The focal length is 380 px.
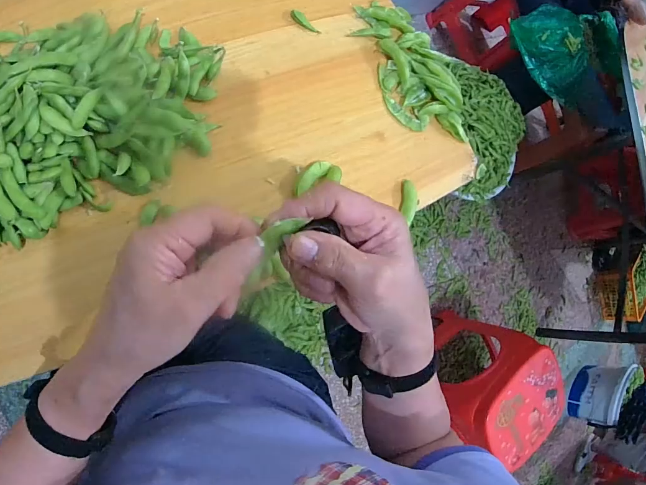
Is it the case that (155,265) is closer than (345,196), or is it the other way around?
(155,265)

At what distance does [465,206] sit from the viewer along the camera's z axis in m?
1.297

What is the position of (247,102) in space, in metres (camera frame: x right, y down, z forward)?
(-0.064, -0.122, 0.312)

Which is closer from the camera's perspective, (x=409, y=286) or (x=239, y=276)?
(x=239, y=276)

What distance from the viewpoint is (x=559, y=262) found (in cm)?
147.9

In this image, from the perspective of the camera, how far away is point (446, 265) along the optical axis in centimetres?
124.4

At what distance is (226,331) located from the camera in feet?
1.498

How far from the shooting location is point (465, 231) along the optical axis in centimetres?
128.9

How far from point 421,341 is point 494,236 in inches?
48.59

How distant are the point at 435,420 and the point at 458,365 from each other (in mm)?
977

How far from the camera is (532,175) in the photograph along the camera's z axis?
144.2 centimetres

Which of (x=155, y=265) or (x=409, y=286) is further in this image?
(x=409, y=286)

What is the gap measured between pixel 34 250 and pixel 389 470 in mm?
325

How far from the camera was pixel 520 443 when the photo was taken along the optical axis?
0.768 metres

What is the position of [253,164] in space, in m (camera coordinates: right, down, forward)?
(-0.058, -0.065, 0.312)

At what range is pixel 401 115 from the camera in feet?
1.197

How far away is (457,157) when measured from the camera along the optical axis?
38.7 centimetres

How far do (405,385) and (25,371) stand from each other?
1.006ft

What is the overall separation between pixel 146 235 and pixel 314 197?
0.096 m

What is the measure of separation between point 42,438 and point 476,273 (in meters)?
1.333

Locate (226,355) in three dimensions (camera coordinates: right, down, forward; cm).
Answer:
(-11.4, 14.1, 44.8)
